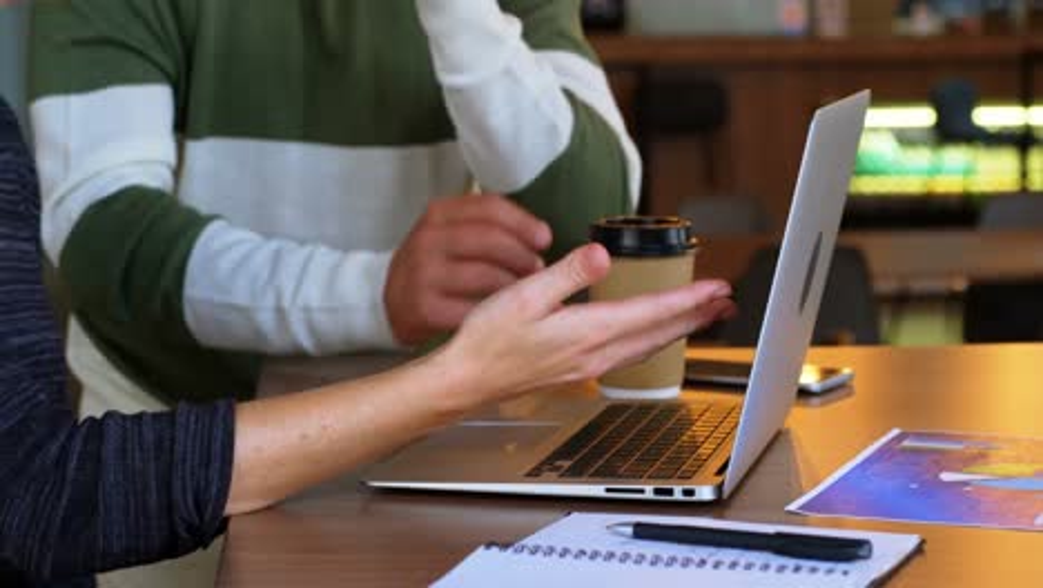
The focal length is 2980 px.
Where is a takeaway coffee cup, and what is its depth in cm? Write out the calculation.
Position in the image: (645, 275)
Opposite edges: (645, 217), (647, 397)
Apparent size = √((647 - 645)² + (397 - 217)²) = 180 px
Actual size ≈ 12.9 cm
Distance = focal length × actual size / apparent size = 2980 × 12.9 / 180 = 213.6 cm
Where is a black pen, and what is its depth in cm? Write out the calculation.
Position in the image: (754, 540)
Opposite edges: (609, 528), (872, 551)
Apparent size = √((872 - 609)² + (551 - 528)²) = 264 px
Actual size ≈ 14.9 cm
Distance = focal length × actual size / apparent size = 2980 × 14.9 / 264 = 168.2 cm
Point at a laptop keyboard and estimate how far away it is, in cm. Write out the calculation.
Position in the image: (642, 442)
Opposite edges: (527, 475), (736, 424)
Apparent size = √((736 - 527)² + (475 - 424)²) = 215 px
Actual size ≈ 14.3 cm
Distance = focal length × actual size / apparent size = 2980 × 14.3 / 215 = 198.2 cm
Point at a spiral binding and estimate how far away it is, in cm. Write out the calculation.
Position in the image: (665, 557)
Opposite edges: (486, 549), (847, 571)
Apparent size = √((847 - 486)² + (571 - 549)²) = 362 px
Actual size ≈ 20.6 cm
Distance = focal length × actual size / apparent size = 2980 × 20.6 / 362 = 169.6 cm
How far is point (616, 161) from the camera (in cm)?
242.4
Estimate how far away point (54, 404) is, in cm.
182.9
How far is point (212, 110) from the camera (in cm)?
248.3
